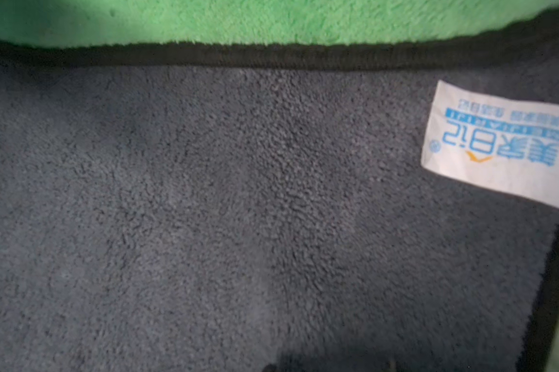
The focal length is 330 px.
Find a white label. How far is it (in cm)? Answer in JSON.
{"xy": [502, 144], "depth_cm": 9.8}
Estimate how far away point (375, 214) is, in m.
0.102
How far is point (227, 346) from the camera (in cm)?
10.3
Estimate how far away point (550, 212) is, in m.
0.093
